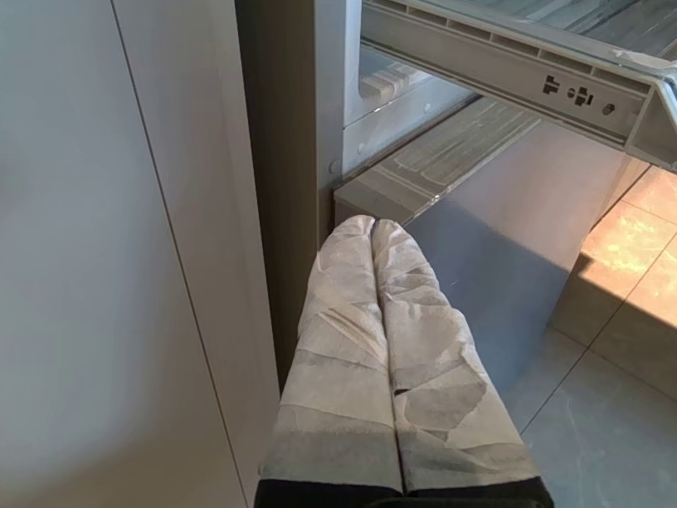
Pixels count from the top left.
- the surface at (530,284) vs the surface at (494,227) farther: the surface at (530,284)
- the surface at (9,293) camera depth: 26.7 cm
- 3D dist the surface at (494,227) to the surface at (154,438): 35.8 cm
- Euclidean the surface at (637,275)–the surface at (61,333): 148.5 cm
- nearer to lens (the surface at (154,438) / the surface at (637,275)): the surface at (154,438)
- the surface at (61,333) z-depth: 30.6 cm
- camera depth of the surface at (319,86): 34.1 cm
